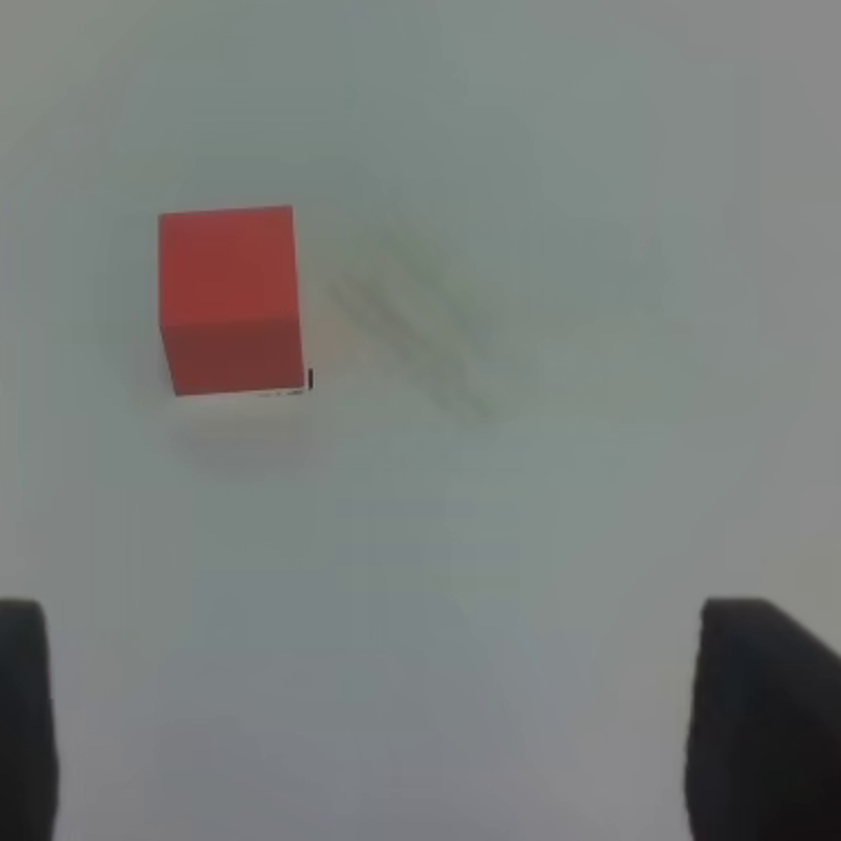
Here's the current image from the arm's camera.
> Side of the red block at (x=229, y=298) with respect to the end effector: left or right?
left
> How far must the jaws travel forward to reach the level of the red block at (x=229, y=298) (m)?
0.242
